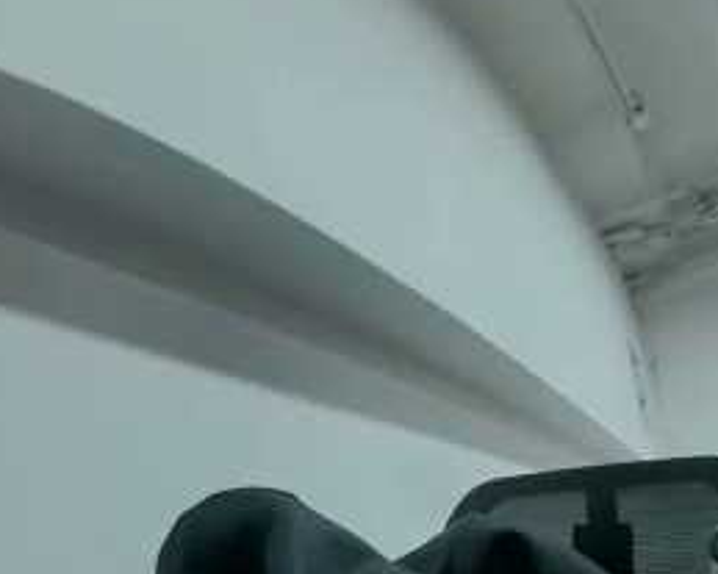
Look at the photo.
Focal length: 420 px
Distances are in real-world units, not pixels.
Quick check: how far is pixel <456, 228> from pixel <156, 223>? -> 53.8cm
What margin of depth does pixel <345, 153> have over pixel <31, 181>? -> 21.7cm
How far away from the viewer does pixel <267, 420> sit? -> 52.9cm
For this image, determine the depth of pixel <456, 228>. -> 81.9cm
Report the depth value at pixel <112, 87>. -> 38.0cm
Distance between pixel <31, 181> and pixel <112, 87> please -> 14.3cm
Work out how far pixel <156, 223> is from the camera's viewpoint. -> 48.9cm
